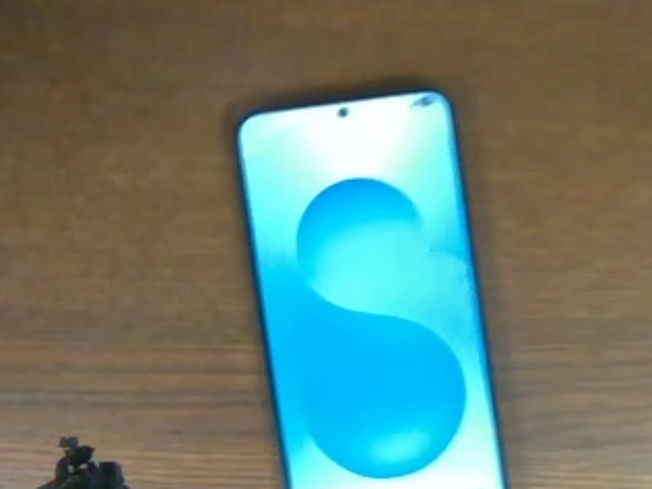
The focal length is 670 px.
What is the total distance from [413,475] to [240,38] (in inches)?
6.53

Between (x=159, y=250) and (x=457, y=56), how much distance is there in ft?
0.415

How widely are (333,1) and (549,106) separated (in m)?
0.087

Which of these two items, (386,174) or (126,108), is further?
(126,108)

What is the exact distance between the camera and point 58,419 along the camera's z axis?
0.818ft

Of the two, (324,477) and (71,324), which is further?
(71,324)

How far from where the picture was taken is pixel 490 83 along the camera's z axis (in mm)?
241

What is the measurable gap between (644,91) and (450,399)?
134 millimetres

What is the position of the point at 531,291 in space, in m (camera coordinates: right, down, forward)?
(0.075, 0.017, 0.235)

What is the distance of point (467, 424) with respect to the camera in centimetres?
22.5

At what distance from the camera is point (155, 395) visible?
9.70 inches

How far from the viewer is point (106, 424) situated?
0.248 m

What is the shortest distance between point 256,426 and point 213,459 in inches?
0.74

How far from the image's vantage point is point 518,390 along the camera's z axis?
0.233 meters

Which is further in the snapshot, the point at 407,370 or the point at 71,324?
the point at 71,324

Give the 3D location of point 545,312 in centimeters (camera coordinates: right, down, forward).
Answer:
(8.0, 2.5, 23.4)

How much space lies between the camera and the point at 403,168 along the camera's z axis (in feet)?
0.763

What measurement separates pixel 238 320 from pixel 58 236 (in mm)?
68

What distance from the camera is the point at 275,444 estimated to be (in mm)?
241

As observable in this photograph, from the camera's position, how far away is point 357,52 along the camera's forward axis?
0.809 ft

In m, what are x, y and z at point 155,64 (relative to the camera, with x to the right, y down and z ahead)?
(-0.058, -0.063, 0.253)
